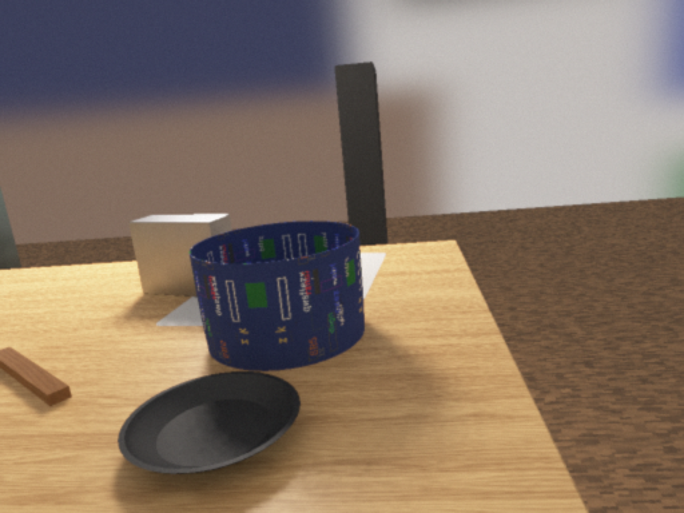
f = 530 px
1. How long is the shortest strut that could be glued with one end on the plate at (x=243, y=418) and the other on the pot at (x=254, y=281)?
3 centimetres
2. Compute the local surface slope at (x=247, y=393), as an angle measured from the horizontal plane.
29°
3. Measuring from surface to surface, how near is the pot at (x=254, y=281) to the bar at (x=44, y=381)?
14 centimetres
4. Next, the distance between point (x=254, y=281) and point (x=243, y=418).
13 centimetres
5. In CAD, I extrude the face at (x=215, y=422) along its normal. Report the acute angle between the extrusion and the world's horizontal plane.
90°
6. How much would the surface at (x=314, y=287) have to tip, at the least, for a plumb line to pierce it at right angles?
90°
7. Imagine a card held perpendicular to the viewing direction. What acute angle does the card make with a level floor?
75°
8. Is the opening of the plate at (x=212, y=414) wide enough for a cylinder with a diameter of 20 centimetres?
No
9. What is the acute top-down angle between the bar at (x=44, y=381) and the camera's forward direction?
47°
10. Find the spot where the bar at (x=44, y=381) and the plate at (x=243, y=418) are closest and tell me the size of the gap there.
11 centimetres
